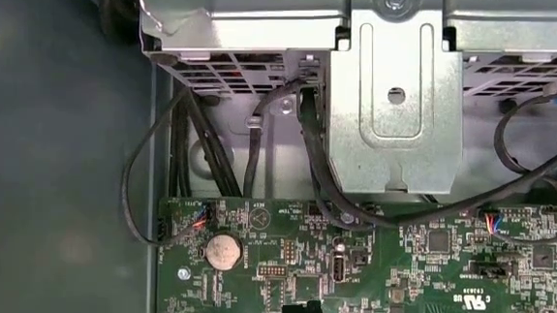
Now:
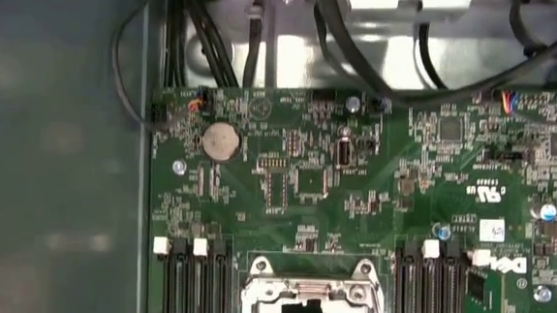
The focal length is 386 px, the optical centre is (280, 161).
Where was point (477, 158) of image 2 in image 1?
[463, 268]
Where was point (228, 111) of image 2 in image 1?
[229, 221]
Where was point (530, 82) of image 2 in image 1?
[514, 192]
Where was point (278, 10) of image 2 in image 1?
[276, 117]
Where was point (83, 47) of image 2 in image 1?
[97, 202]
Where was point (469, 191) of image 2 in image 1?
[456, 299]
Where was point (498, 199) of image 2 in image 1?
[483, 307]
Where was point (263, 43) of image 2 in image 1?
[262, 148]
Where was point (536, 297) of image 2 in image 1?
out of view
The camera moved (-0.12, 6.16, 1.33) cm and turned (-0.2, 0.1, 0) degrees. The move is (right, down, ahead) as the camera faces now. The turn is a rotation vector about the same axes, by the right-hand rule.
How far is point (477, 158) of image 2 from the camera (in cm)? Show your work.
Same point in image 1: (463, 268)
Lens distortion: small
Without the rotation = (463, 268) rotated by (0.2, -0.1, 0) degrees = (462, 266)
Shift in y = 266 - 158 = 108 px
Pixels from centre = 266 - 161 = 105 px
Depth = (focal length * move down - pixels from centre * move ahead) / shift = (386 * 6.16 - 105 * 1.33) / 108 = (2377.76 - 139.65) / 108 = 2238.11 / 108 = 20.7 cm
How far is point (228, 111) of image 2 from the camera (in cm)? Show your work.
Same point in image 1: (229, 221)
Lens distortion: small
Without the rotation = (229, 221) rotated by (0.2, -0.1, 0) degrees = (228, 220)
Shift in y = 220 - 111 = 109 px
Pixels from centre = 220 - 161 = 59 px
Depth = (focal length * move down - pixels from centre * move ahead) / shift = (386 * 6.16 - 59 * 1.33) / 109 = (2377.76 - 78.47) / 109 = 2299.29 / 109 = 21.1 cm
